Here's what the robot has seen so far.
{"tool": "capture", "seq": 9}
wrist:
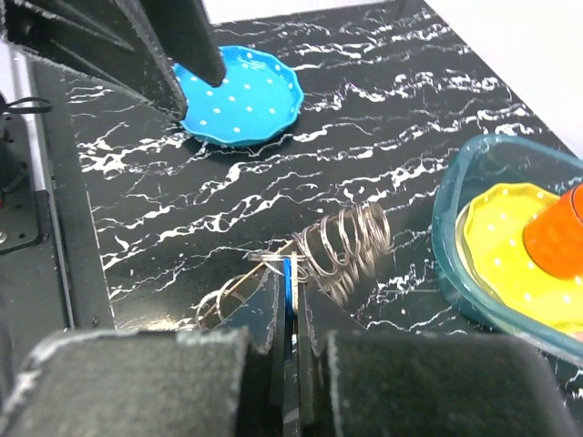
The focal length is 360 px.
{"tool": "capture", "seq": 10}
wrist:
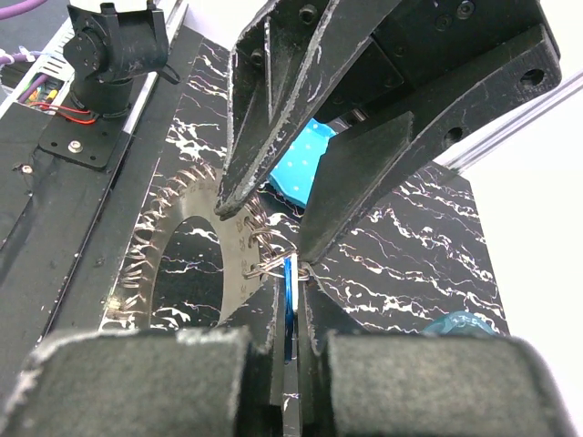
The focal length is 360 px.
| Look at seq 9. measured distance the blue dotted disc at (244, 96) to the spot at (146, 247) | 0.263m |
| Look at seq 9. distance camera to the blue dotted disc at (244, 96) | 0.522m |
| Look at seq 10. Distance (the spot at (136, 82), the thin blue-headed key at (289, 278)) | 0.484m |
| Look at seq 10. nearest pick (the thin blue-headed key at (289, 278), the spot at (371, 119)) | The thin blue-headed key at (289, 278) |
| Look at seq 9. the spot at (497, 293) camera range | 0.401m |
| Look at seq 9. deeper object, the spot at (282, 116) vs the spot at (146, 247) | The spot at (282, 116) |
